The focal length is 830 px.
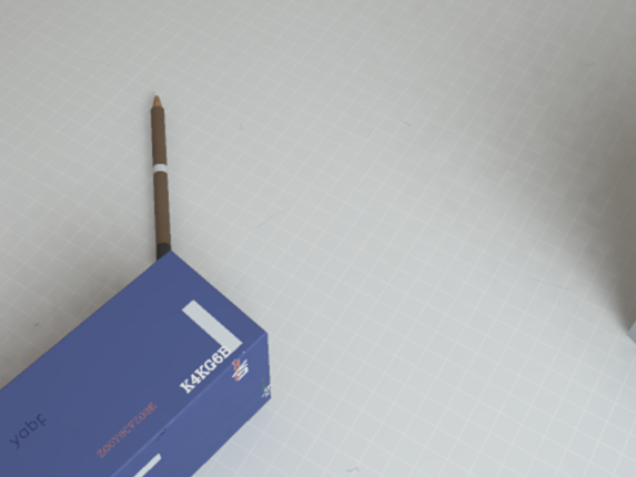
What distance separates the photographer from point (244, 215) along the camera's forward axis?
1.524ft

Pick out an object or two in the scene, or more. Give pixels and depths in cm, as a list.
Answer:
- pen (160, 179): 46.7 cm
- box (110, 408): 32.5 cm

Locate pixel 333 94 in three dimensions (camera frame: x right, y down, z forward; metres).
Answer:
(0.010, -0.090, 0.517)

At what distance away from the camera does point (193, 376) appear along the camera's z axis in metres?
0.333

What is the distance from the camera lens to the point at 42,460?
1.025ft

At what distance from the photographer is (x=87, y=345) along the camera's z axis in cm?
33.9

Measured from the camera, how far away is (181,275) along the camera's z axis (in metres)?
0.359

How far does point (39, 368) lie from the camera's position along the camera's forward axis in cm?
33.3

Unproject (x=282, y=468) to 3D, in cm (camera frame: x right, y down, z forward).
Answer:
(-1.7, 10.8, 38.7)

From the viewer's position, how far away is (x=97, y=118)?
1.644ft

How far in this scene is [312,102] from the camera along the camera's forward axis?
513 millimetres

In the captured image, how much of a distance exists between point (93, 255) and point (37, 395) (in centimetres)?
13.2
